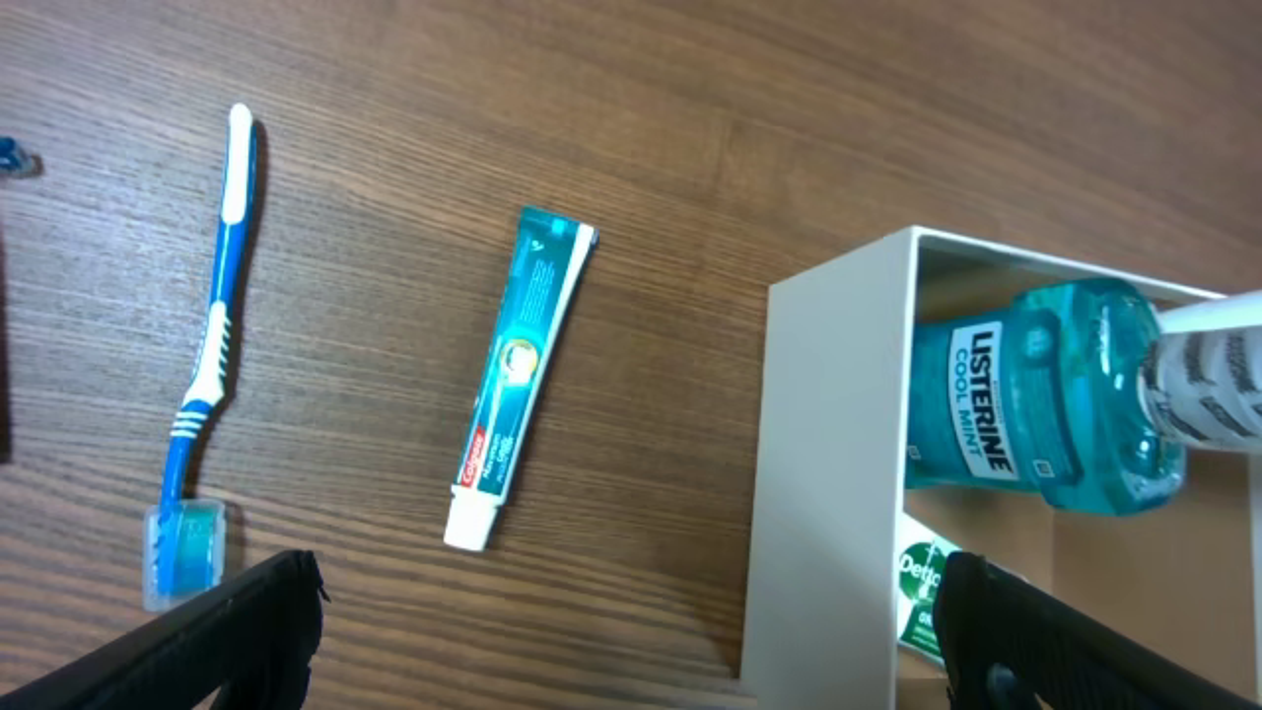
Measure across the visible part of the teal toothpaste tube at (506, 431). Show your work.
True span ≈ 14.2 cm
Endpoints: (477, 548), (561, 217)
Span in the image = √((561 − 477)² + (548 − 217)²) = 341 px
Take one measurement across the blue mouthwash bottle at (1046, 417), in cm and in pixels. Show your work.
True span ≈ 7.0 cm
Endpoints: (1046, 288), (1046, 499)
Span in the image = 499 − 288 = 211 px
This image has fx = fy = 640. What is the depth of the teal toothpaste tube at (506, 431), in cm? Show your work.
Depth = focal length × true span ÷ span in the image = 640 × 14.2 ÷ 341 = 26.7 cm
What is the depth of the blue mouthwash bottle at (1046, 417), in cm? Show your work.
Depth = focal length × true span ÷ span in the image = 640 × 7.0 ÷ 211 = 21.2 cm
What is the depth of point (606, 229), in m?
0.29
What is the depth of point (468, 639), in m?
0.26
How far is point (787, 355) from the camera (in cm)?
28.5
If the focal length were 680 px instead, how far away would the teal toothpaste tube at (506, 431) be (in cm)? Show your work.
Depth = focal length × true span ÷ span in the image = 680 × 14.2 ÷ 341 = 28.3 cm
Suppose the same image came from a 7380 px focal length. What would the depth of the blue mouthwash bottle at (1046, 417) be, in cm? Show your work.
Depth = focal length × true span ÷ span in the image = 7380 × 7.0 ÷ 211 = 244.8 cm
